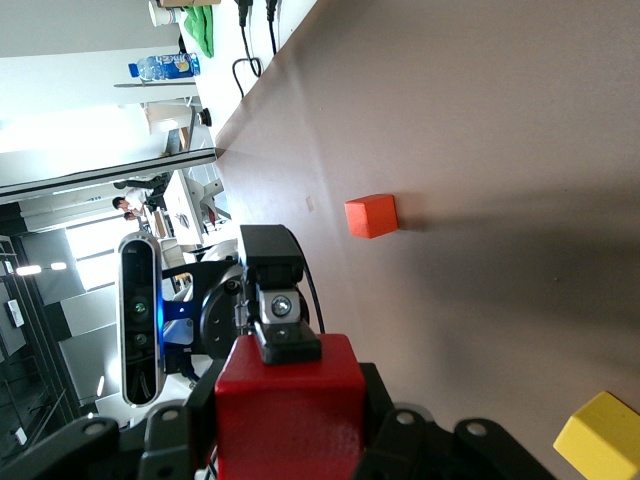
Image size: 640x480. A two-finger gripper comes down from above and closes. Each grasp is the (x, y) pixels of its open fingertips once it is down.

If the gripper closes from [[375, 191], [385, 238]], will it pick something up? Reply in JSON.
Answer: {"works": true}

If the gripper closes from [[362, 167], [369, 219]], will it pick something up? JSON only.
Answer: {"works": false, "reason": "finger_hits_object"}

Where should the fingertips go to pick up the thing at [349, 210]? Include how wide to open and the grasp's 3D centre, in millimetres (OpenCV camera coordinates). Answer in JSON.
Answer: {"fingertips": [[370, 189], [379, 239]], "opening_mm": 71, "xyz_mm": [73, -37, 542]}

